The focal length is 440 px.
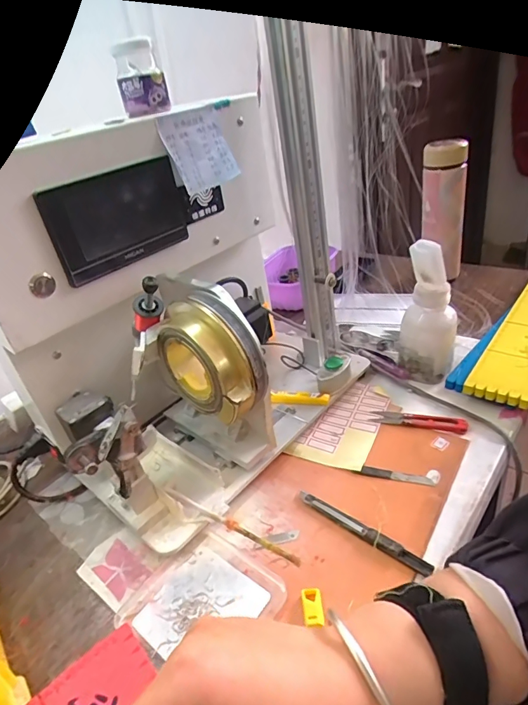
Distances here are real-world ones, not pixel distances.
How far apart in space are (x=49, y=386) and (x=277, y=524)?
0.26 metres

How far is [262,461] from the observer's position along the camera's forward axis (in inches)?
18.12

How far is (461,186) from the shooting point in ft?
2.19

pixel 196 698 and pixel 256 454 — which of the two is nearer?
pixel 196 698

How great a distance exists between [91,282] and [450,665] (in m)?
0.38

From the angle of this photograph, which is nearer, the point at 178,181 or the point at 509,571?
the point at 509,571

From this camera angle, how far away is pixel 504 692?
0.21m

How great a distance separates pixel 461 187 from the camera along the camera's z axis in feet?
2.19

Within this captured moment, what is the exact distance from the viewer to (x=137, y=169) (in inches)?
15.81

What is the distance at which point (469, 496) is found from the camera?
40.9cm

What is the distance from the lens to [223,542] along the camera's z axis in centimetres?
40.4

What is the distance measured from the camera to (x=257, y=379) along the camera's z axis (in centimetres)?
37.9

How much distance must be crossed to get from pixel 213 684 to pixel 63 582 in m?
0.28

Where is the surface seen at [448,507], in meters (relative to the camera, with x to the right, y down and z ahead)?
(0.169, 0.142, 0.402)

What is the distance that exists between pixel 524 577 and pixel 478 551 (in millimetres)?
26

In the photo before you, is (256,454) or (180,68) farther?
(180,68)

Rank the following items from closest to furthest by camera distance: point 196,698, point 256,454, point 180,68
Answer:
point 196,698, point 256,454, point 180,68

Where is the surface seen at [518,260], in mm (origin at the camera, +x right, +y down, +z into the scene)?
(1218, -443, 2106)

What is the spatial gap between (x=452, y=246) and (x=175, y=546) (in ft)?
2.09

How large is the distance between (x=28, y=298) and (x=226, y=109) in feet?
0.90

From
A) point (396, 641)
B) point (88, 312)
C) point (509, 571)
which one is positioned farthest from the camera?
point (88, 312)

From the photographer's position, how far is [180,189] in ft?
1.44

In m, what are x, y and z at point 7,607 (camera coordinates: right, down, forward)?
(-0.229, 0.227, 0.392)
